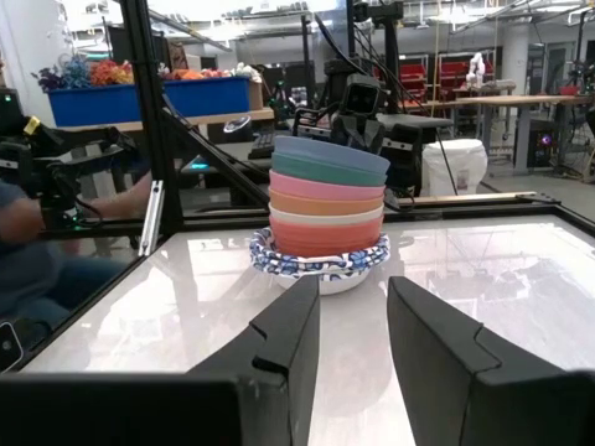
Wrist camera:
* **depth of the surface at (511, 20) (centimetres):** 478
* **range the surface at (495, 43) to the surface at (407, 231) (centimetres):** 519
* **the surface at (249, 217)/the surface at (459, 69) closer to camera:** surface at (249, 217)
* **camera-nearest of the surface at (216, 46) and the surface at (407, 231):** surface at (407, 231)
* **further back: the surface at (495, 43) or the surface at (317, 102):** surface at (495, 43)
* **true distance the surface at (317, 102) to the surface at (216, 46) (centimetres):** 453
